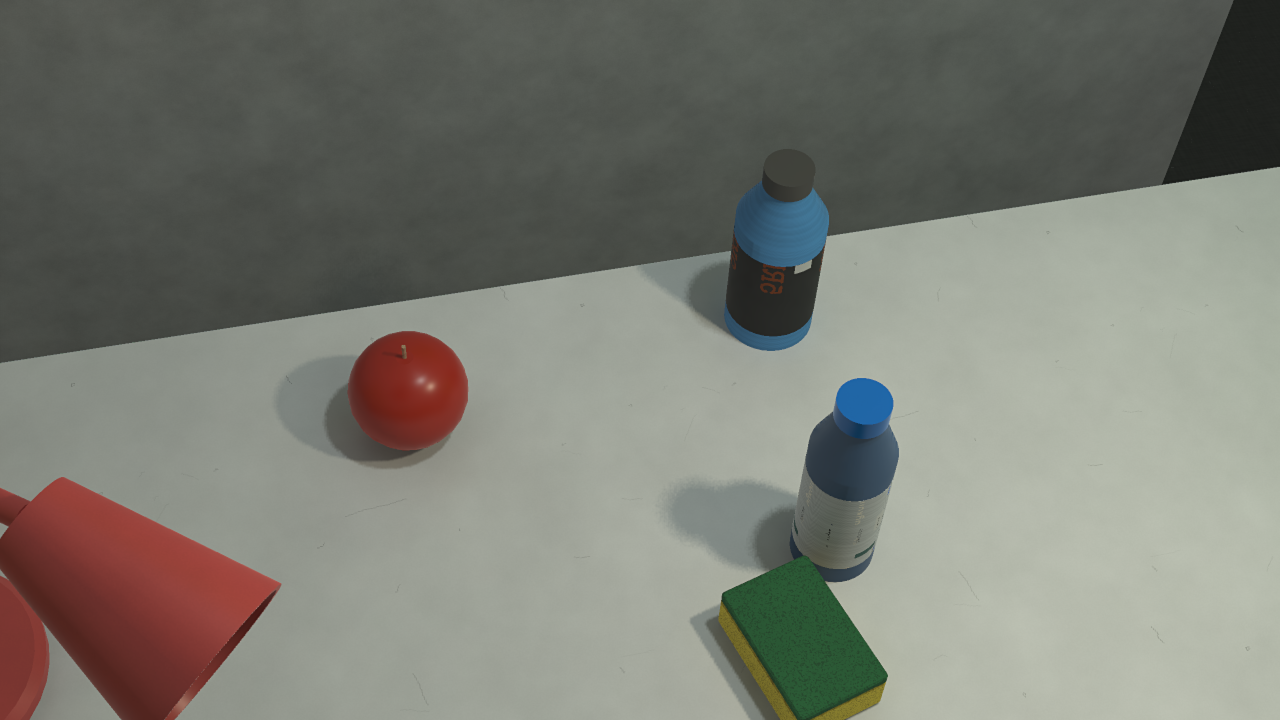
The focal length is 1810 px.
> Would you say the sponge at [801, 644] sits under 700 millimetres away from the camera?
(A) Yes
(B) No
B
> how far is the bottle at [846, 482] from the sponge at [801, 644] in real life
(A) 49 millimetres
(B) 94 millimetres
B
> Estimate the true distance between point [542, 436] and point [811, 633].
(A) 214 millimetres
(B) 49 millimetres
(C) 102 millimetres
A
